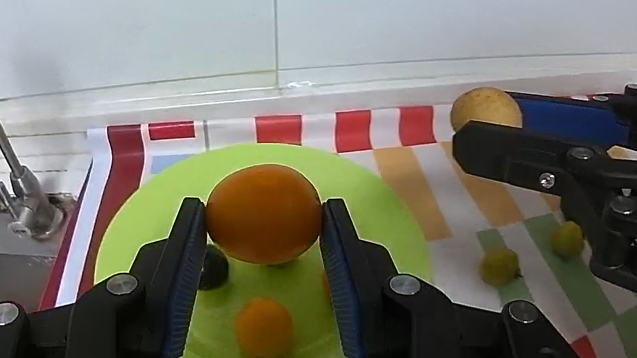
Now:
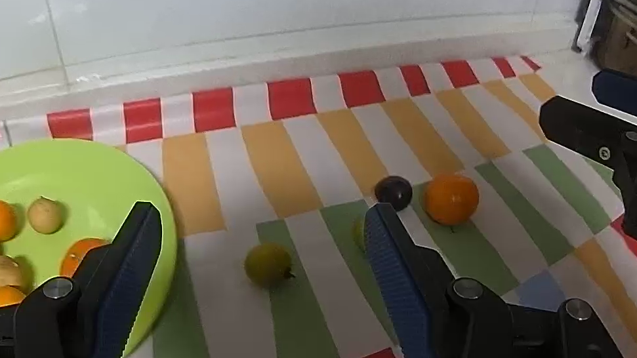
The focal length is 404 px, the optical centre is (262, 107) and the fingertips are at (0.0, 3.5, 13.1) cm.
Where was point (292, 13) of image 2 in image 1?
[476, 41]
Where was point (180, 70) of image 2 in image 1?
[388, 85]
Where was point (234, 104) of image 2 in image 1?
[434, 122]
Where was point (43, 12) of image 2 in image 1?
[268, 11]
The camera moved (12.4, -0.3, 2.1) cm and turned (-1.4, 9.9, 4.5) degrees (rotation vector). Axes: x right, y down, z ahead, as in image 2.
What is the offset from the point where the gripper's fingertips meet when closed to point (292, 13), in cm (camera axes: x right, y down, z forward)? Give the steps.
Same point in image 1: (476, 41)
Lens distortion: too large to triangulate
Depth ~ 36.4 cm
Right of the camera = (x - centre x) * depth / focal length = (292 - 262) * 36.4 / 404 = 2.7 cm
Down from the camera = (y - centre y) * depth / focal length = (13 - 107) * 36.4 / 404 = -8.5 cm
From the fingertips = (right, down, depth) - fingertips = (2.7, -8.5, 36.4) - (0.0, 3.5, 13.1) = (2.7, -12.0, 23.3) cm
Between the fingers? no
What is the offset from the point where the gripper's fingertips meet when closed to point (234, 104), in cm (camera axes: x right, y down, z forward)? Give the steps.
Same point in image 1: (434, 122)
Lens distortion: too large to triangulate
Depth ~ 36.5 cm
Right of the camera = (x - centre x) * depth / focal length = (234 - 262) * 36.5 / 404 = -2.5 cm
Down from the camera = (y - centre y) * depth / focal length = (104 - 107) * 36.5 / 404 = -0.3 cm
From the fingertips = (right, down, depth) - fingertips = (-2.5, -0.3, 36.5) - (0.0, 3.5, 13.1) = (-2.5, -3.8, 23.4) cm
Between the fingers? no
